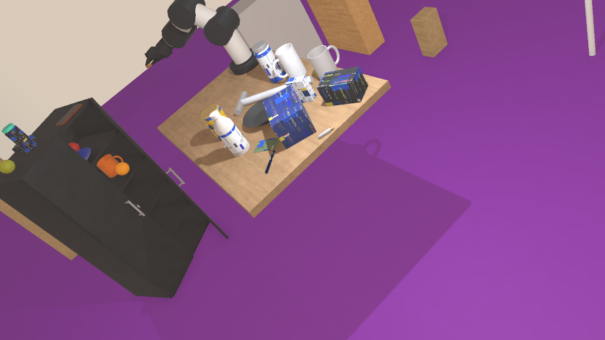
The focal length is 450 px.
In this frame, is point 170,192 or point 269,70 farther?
point 170,192

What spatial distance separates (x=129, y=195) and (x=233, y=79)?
1190mm

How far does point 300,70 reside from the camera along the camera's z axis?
1577mm

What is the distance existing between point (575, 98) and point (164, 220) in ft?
7.449

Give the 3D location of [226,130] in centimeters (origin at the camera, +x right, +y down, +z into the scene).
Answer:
(-23.2, -12.1, 136.4)

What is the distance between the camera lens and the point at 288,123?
1282 millimetres

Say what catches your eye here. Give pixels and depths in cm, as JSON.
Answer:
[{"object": "box", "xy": [288, 117], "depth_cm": 126.9}, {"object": "mug", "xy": [289, 62], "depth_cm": 154.6}, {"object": "bottle", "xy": [229, 134], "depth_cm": 137.4}]

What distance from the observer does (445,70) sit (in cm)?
272.2

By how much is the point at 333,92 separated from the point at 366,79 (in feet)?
0.433

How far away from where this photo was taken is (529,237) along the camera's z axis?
5.756ft

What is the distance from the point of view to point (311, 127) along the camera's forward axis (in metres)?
1.306

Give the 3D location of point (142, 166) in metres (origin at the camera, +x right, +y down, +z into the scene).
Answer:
(-0.901, -0.017, 2.520)

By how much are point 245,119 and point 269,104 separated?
19.5 cm

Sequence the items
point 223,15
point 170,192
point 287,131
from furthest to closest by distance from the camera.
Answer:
point 170,192 > point 223,15 > point 287,131

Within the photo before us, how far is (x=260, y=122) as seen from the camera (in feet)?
4.929

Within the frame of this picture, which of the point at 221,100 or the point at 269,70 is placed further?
the point at 221,100

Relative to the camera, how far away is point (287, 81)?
1430mm

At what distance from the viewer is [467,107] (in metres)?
2.412
